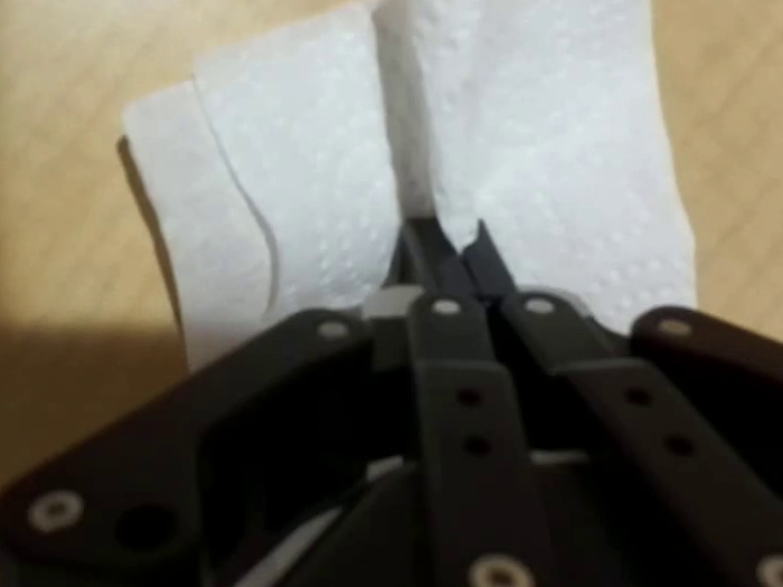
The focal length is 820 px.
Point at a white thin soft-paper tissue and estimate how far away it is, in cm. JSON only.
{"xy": [455, 100], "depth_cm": 15.9}
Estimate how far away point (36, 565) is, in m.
0.079
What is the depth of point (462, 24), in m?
0.158
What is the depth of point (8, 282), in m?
0.157
